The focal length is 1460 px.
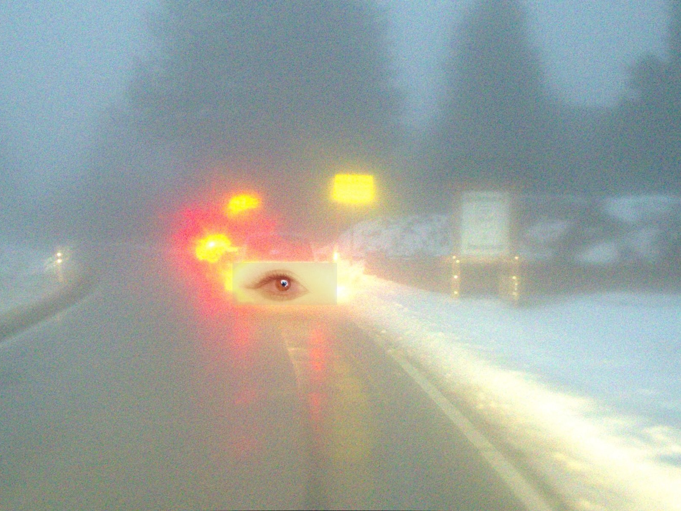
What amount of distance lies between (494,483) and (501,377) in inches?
198

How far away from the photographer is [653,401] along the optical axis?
1249 centimetres

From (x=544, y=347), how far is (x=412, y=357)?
5.98ft

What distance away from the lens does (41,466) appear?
9517 mm

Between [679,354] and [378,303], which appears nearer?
[679,354]

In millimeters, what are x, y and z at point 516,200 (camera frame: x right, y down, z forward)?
(3390, -1061, 28246)

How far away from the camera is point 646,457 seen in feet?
28.8

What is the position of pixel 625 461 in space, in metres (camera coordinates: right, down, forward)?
(1.76, 1.27, 9.07)

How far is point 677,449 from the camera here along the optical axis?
9.05 metres

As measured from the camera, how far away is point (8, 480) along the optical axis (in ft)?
29.1

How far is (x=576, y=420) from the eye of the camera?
10.9m

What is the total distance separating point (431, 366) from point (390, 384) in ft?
61.1

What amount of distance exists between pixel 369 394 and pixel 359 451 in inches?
52.9

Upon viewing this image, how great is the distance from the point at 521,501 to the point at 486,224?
2009cm

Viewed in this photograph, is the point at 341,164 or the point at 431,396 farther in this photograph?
the point at 341,164

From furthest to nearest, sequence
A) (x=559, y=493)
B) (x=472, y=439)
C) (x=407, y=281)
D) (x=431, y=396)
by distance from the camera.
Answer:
(x=407, y=281), (x=431, y=396), (x=472, y=439), (x=559, y=493)

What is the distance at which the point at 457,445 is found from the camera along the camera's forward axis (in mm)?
10354

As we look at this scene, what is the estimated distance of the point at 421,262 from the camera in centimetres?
3442

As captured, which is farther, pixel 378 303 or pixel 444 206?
pixel 444 206

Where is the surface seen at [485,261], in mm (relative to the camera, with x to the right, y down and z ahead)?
(2805, 121, 28319)

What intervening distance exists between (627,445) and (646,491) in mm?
1046

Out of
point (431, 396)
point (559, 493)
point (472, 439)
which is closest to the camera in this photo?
point (559, 493)

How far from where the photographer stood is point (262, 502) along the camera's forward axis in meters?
8.20
